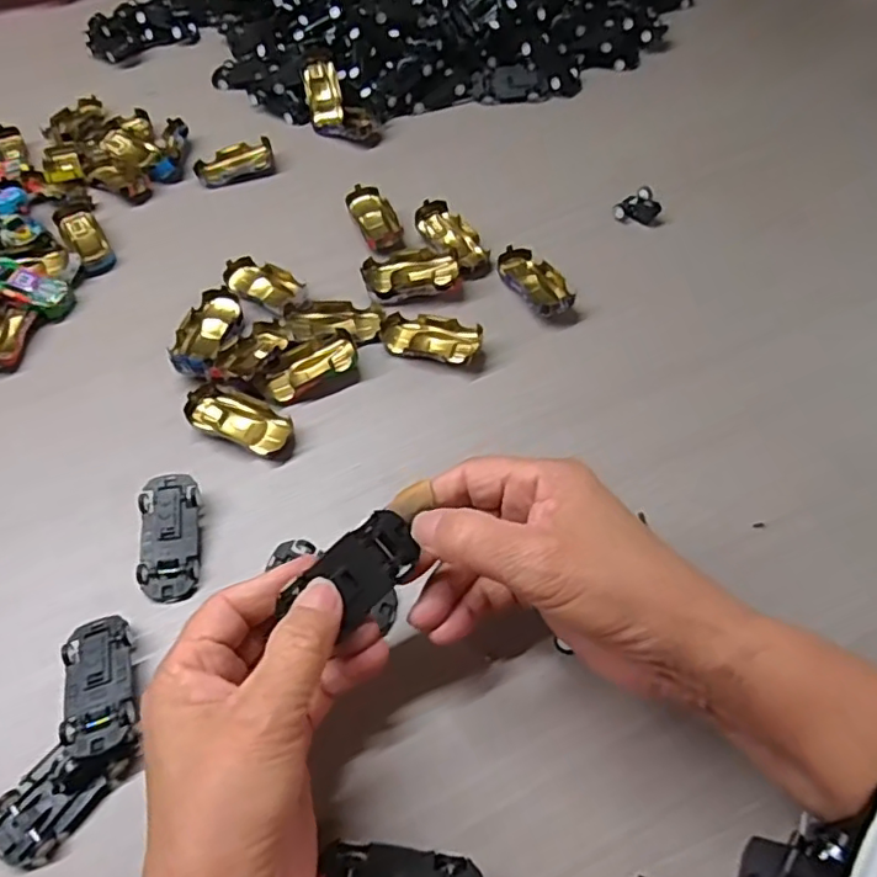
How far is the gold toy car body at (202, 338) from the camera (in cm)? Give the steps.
Edges: (236, 295), (176, 370)
Real size ~ 6.1 cm
Apparent size = sqrt((236 - 176)**2 + (370 - 295)**2) = 96 px
Focal length ~ 690 px
Depth = focal length * real size / apparent size = 690 * 6.1 / 96 = 43.8 cm
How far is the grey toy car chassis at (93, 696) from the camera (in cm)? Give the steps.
Edges: (98, 618), (98, 757)
Real size ~ 6.4 cm
Apparent size = 757 - 618 = 139 px
Depth = focal length * real size / apparent size = 690 * 6.4 / 139 = 31.8 cm
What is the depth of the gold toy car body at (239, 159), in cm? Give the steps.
Edges: (194, 175), (274, 153)
Real size ~ 6.6 cm
Apparent size = sqrt((274 - 194)**2 + (175 - 153)**2) = 83 px
Depth = focal length * real size / apparent size = 690 * 6.6 / 83 = 54.9 cm
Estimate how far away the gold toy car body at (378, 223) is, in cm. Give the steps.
Edges: (355, 185), (393, 251)
Real size ~ 5.7 cm
Apparent size = sqrt((393 - 355)**2 + (251 - 185)**2) = 76 px
Depth = focal length * real size / apparent size = 690 * 5.7 / 76 = 51.8 cm
